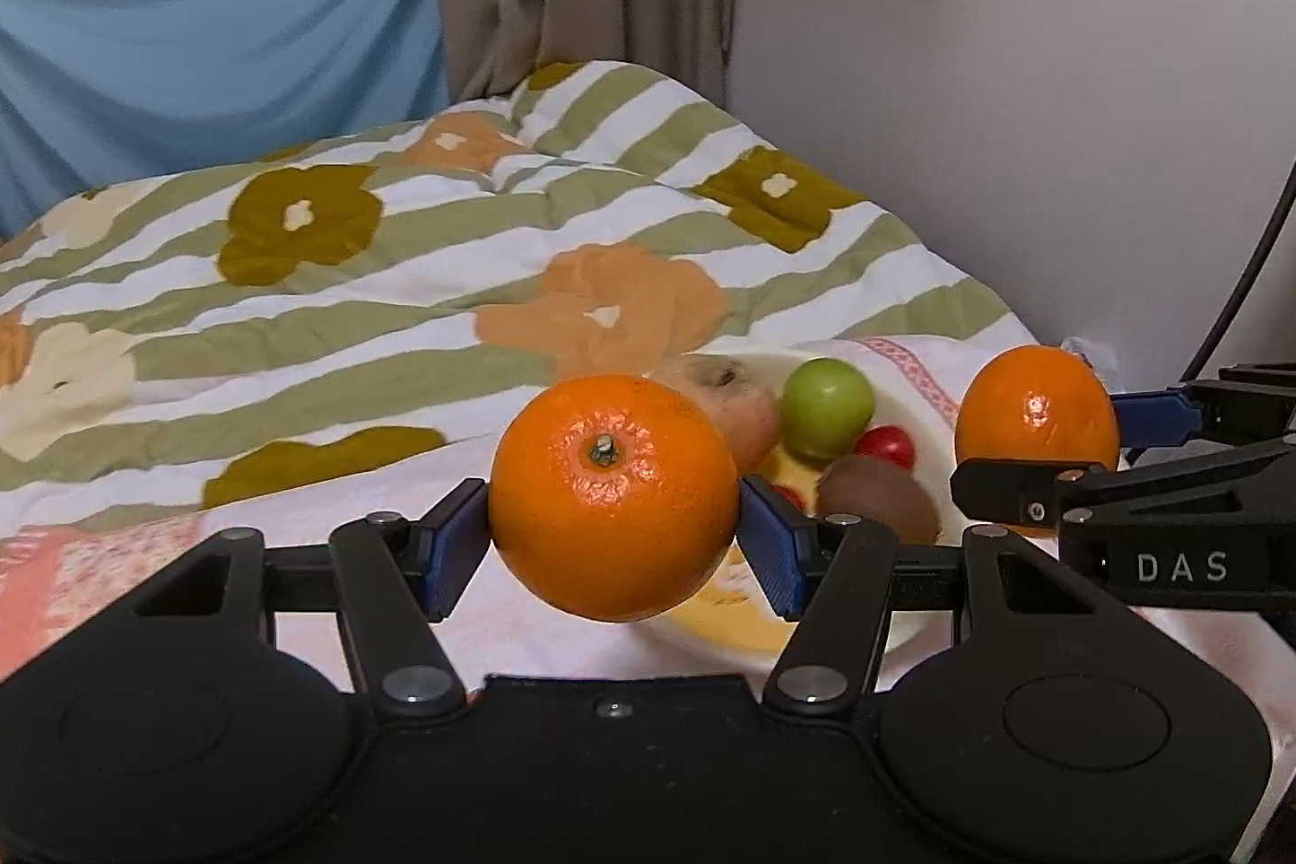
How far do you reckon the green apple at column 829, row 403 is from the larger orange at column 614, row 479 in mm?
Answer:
234 mm.
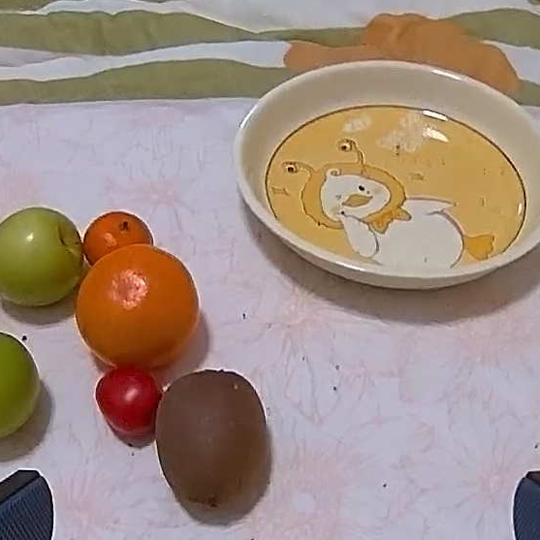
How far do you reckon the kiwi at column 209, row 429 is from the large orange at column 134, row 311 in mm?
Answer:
70 mm.
